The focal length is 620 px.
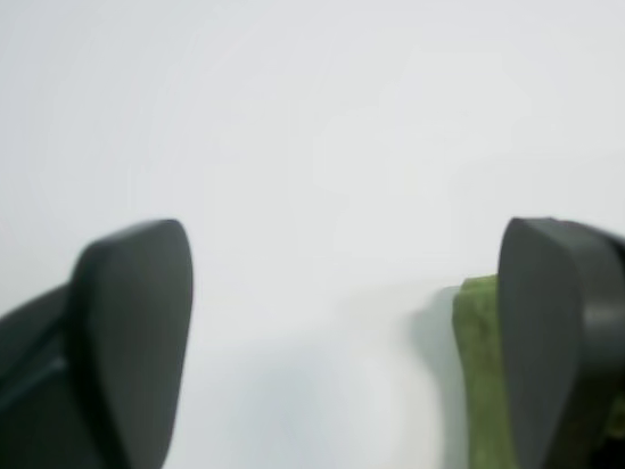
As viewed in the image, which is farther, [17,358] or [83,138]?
[83,138]

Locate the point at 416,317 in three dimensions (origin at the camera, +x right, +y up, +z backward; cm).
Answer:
(3.7, -2.9, -21.6)

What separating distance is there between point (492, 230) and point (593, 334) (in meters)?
0.14

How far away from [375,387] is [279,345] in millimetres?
40

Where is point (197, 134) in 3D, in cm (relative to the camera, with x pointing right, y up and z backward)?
(-4.7, 4.0, -26.5)

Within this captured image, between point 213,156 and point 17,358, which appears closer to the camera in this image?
point 17,358

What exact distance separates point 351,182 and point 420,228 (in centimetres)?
3.3

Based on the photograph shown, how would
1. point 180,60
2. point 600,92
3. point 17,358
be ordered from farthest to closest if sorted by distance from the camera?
1. point 180,60
2. point 600,92
3. point 17,358

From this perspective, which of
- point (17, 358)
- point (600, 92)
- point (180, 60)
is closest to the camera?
point (17, 358)

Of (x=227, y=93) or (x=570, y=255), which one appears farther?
(x=227, y=93)

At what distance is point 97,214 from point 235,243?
0.07 metres

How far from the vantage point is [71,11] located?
0.31m

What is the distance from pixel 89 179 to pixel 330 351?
0.14 meters

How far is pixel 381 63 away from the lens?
240 mm

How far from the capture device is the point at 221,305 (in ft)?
0.80

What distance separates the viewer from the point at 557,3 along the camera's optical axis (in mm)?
214

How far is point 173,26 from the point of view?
28.3cm

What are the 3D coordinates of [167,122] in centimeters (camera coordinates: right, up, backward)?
(-6.0, 4.6, -27.3)

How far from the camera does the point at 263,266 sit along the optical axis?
240 millimetres

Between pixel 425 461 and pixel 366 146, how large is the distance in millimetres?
116

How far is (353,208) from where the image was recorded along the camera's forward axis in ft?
0.76

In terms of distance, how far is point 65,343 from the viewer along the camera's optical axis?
0.08 metres

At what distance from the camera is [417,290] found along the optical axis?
0.22 metres
